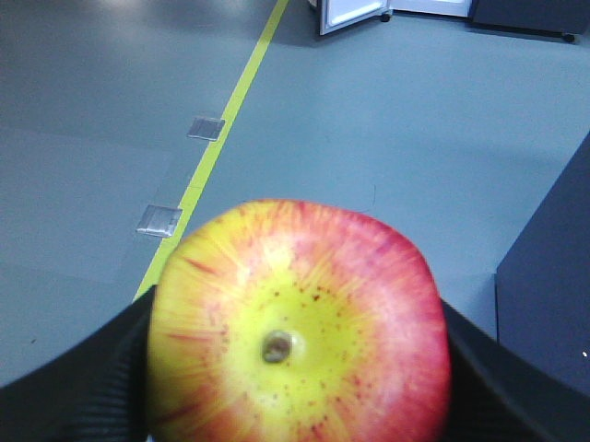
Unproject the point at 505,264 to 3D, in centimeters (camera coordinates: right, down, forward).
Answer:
(58.4, 16.5, 126.4)

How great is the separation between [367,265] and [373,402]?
0.03m

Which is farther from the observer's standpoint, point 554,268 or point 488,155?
point 488,155

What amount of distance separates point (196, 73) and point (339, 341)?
2015 mm

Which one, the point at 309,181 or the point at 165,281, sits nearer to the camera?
the point at 165,281

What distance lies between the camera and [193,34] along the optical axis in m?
2.16

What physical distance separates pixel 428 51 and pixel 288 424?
7.093 feet

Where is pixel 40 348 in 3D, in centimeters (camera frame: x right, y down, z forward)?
(-68.6, 38.8, 123.8)

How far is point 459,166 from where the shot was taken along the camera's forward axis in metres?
1.61

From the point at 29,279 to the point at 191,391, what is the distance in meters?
1.50

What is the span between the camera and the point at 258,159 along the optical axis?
165.3 centimetres

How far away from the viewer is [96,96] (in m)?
1.89

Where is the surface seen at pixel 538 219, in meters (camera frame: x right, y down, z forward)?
(0.572, 0.033, 1.071)

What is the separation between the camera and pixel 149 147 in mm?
1700

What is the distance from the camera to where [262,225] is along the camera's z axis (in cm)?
11.0

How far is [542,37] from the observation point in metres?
2.09

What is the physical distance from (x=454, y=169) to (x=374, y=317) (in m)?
1.61

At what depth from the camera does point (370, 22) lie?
2.19m

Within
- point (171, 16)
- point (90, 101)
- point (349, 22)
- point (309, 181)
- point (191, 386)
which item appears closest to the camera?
point (191, 386)

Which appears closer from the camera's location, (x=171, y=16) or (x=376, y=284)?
(x=376, y=284)

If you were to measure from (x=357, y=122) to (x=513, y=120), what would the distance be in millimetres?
592

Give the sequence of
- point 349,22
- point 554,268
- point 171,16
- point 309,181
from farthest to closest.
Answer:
point 171,16
point 349,22
point 309,181
point 554,268

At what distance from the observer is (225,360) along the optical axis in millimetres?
95
